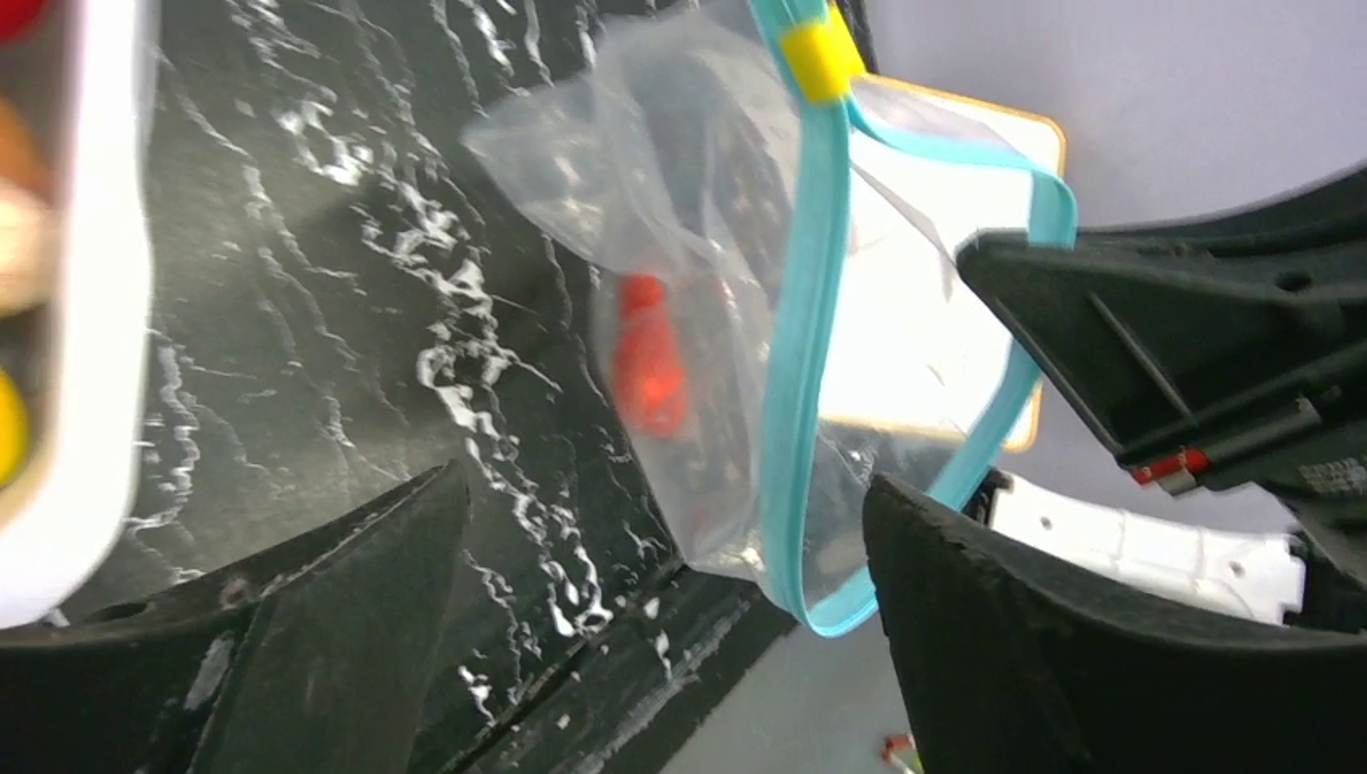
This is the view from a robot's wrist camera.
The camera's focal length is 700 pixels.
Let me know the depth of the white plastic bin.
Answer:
166 millimetres
